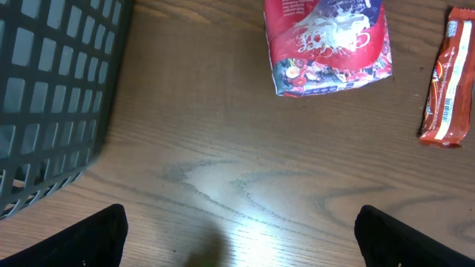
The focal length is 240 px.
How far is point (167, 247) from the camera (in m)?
0.354
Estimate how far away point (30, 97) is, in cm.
19.3
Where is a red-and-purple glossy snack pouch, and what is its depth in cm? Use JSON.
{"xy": [329, 35], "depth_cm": 26.2}
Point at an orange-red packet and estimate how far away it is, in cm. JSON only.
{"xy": [446, 123], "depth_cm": 31.1}
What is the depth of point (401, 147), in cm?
32.5
